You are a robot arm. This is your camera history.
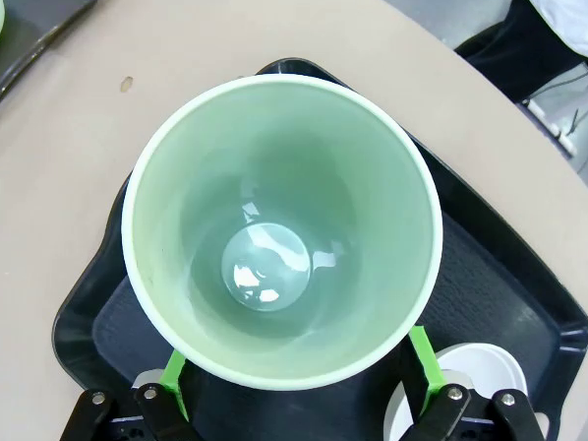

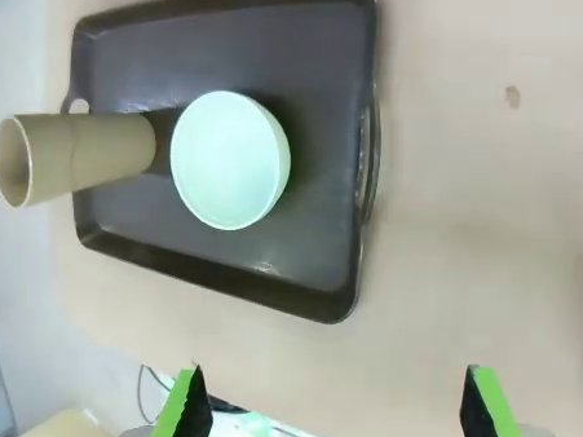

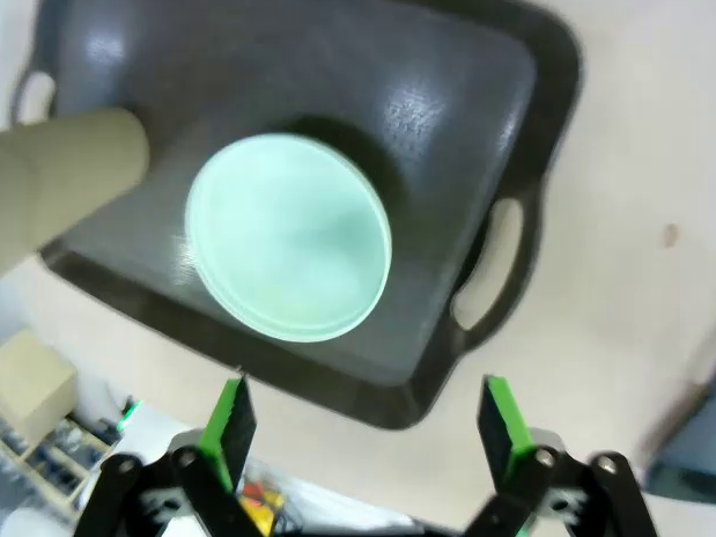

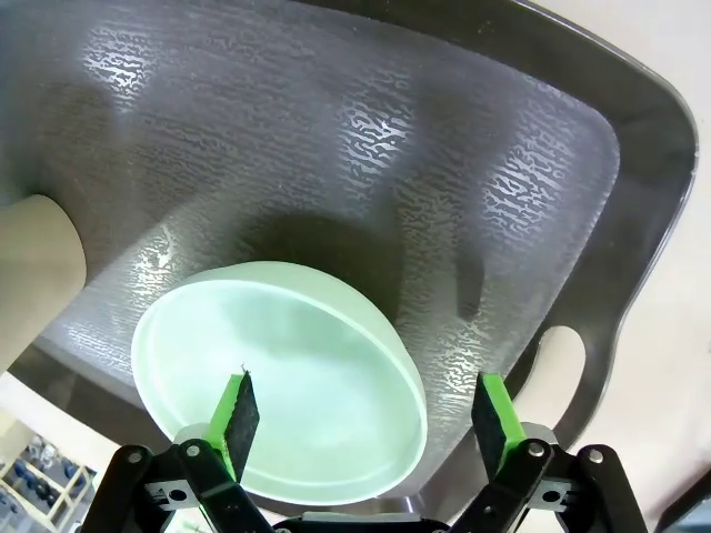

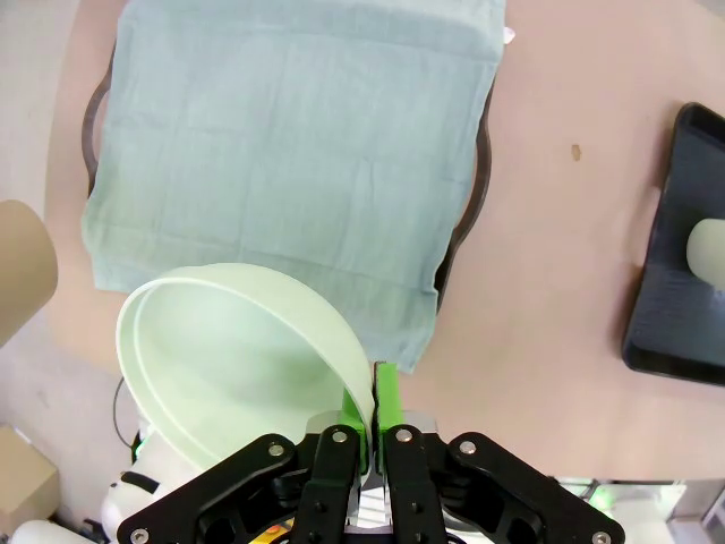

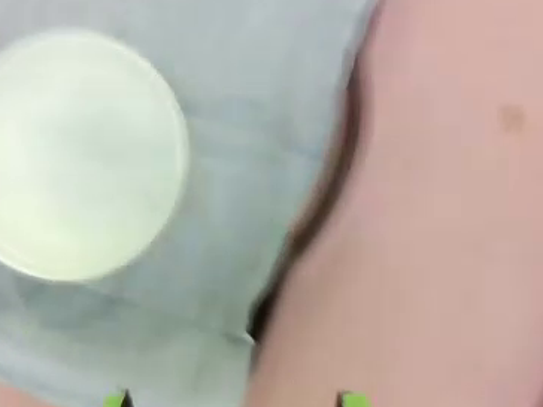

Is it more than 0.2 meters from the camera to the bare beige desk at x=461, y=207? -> yes
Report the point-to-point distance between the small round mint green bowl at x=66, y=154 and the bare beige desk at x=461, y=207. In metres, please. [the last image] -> It comes to 0.220 meters.
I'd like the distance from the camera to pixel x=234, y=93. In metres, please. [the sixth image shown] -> The camera is 0.278 meters from pixel x=234, y=93.
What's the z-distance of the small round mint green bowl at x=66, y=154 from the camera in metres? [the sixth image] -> About 0.278 meters from the camera.
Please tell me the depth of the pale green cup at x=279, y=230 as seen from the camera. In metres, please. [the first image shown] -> That's 0.195 meters.
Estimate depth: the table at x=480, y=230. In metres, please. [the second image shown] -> It's roughly 0.336 meters from the lens.
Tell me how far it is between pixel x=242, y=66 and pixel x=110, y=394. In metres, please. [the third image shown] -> Around 2.487 meters, point to point.
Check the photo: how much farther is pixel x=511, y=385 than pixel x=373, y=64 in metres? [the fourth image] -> Just about 0.051 meters.
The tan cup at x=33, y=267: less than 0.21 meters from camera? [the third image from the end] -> yes
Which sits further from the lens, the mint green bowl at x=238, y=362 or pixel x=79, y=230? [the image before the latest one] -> I'd go with pixel x=79, y=230.
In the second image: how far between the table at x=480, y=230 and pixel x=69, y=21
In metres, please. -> ~0.559 meters
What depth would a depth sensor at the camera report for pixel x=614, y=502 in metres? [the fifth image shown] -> About 0.581 meters from the camera.
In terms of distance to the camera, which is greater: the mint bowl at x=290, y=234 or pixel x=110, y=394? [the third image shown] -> Pixel x=110, y=394 is deeper.
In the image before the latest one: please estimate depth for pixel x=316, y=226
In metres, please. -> 0.380 meters from the camera.
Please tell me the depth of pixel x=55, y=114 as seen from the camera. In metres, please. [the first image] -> Its depth is about 0.253 meters.
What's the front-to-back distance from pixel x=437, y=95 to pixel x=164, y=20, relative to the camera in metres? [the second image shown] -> Something like 0.119 meters.
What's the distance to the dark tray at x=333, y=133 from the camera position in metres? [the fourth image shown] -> Roughly 0.140 meters from the viewpoint.
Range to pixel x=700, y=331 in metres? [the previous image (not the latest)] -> Around 0.365 meters.
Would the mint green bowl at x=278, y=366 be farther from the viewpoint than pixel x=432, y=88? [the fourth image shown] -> yes
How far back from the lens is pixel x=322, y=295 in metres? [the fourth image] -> I'd say 0.115 meters.
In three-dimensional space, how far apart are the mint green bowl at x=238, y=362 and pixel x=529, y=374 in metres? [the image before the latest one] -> ~0.334 meters
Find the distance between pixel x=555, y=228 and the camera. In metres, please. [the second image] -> I'd say 0.305 meters.
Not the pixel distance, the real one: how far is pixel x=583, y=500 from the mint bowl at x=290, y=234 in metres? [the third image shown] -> About 0.218 meters.
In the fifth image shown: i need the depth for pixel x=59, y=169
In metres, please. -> The camera is 0.400 meters from pixel x=59, y=169.
